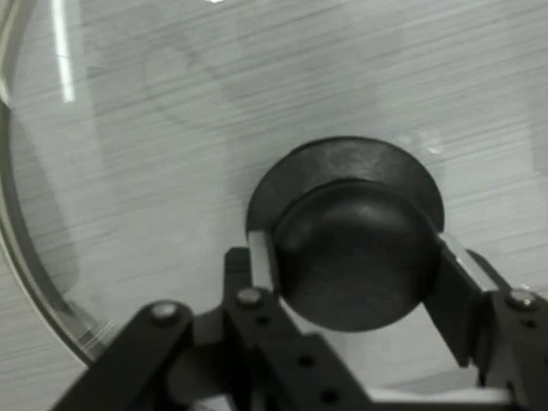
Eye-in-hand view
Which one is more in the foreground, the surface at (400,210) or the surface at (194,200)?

The closer one is the surface at (400,210).

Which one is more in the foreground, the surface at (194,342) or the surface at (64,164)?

The closer one is the surface at (194,342).

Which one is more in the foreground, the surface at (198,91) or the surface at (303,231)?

The closer one is the surface at (303,231).

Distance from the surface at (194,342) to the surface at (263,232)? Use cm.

Looks like 5.6 cm.

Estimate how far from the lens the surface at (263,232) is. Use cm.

About 16.4 cm.

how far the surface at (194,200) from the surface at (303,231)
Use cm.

It's about 7.0 cm.

